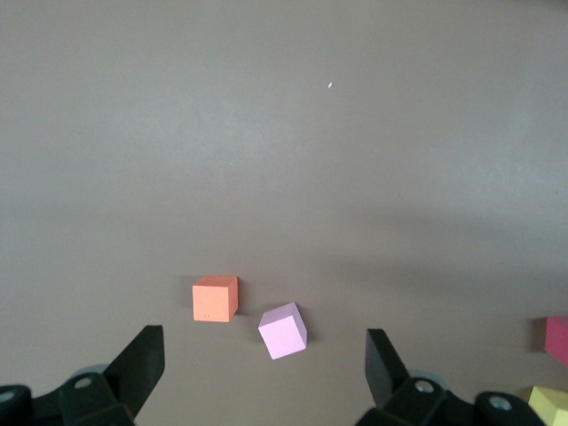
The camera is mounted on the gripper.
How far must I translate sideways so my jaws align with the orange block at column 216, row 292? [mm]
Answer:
105 mm to the left, more or less.
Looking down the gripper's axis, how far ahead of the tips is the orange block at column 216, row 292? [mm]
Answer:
About 384 mm along the axis.
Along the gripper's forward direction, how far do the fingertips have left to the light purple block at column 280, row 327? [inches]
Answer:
Approximately 14.8 in.
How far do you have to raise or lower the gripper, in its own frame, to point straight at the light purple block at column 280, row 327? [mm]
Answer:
It's 149 mm down.
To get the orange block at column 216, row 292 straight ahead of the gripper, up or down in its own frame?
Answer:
It's down in the gripper's frame.
